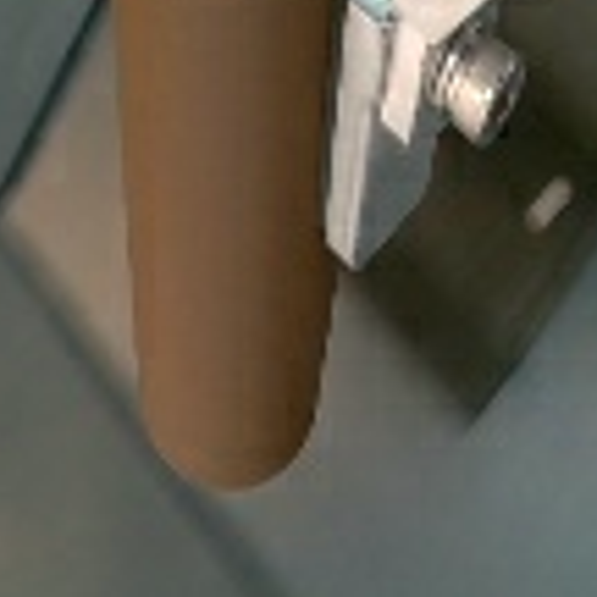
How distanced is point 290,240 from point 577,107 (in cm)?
28.2

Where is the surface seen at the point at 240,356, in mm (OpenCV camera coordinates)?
(-10, 8, 151)

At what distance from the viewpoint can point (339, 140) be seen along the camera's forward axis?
4.76 inches

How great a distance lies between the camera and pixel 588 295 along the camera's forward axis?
382 mm

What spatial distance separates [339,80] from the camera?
116 mm

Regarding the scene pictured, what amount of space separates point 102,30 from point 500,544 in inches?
11.36

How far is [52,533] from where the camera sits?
1.371 ft

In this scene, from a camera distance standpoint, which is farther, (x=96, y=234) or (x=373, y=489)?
(x=96, y=234)

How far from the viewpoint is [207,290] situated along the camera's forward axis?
0.460ft

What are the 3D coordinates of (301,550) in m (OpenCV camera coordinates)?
(0.001, 0.092, 0.427)

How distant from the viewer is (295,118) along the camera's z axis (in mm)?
120

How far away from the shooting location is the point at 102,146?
0.471 m

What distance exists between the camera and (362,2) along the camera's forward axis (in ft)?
0.350

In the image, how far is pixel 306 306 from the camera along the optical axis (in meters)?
0.150

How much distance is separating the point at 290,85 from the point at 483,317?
0.287 metres

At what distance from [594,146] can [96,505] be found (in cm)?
26.5

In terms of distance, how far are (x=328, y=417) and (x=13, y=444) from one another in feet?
0.529

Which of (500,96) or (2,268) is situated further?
(2,268)

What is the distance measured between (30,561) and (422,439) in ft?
0.630

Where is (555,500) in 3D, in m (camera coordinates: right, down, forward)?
(0.111, 0.066, 0.385)

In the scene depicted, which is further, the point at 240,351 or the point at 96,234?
the point at 96,234

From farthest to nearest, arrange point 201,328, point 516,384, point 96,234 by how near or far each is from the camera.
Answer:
1. point 96,234
2. point 516,384
3. point 201,328

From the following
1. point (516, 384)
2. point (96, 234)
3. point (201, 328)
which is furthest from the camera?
point (96, 234)
